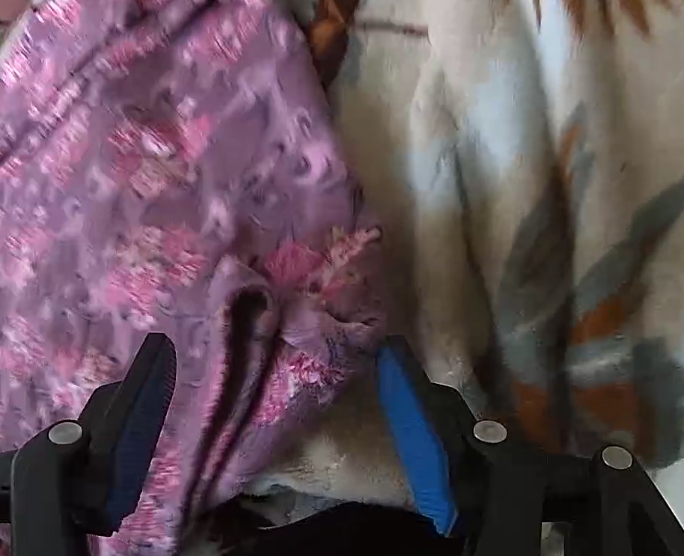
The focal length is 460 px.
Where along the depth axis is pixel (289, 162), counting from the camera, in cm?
17.6 cm
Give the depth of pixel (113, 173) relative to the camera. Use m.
0.227 m
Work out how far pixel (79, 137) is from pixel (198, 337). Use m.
0.178 m
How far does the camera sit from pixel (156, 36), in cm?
23.9 cm
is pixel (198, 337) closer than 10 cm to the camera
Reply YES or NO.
NO
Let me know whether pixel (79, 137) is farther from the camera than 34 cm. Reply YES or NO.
NO
